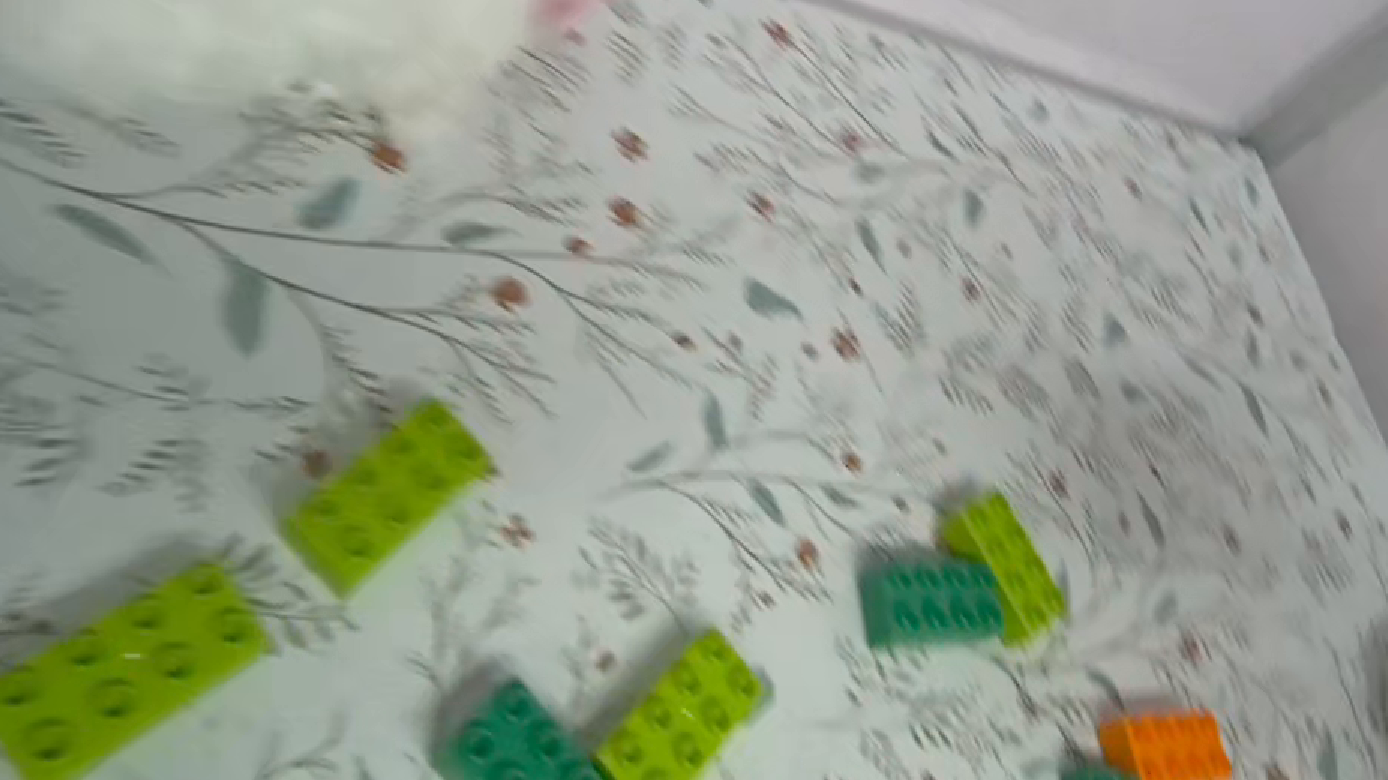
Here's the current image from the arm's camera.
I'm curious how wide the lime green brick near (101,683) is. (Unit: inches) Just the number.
1.2
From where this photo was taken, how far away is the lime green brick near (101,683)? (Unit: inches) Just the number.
11.0
